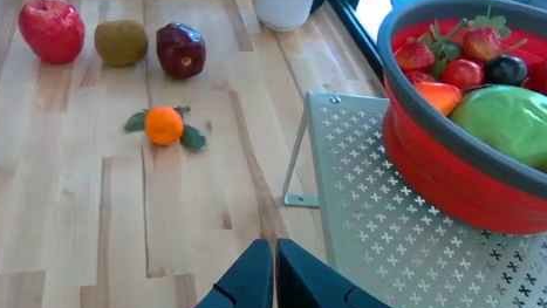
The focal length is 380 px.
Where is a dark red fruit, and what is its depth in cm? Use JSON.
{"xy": [180, 45], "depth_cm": 48.5}
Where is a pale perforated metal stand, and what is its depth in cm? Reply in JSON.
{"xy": [466, 278], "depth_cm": 22.5}
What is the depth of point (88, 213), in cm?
38.0
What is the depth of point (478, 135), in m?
0.213
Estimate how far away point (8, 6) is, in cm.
59.0
